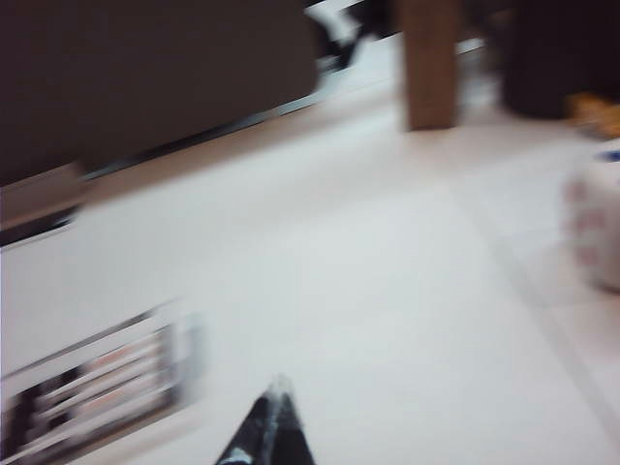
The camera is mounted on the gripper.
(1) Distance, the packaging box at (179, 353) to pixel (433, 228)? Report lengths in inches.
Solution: Somewhere around 10.2 inches.
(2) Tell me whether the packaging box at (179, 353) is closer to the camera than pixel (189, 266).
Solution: yes
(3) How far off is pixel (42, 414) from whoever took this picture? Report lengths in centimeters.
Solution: Pixel (42, 414) sits about 36.2 centimeters away.
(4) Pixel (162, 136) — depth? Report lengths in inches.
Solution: The depth is 28.3 inches.
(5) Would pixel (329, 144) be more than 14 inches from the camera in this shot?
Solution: yes
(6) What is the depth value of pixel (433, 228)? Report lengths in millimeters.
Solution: Depth: 427 millimeters.
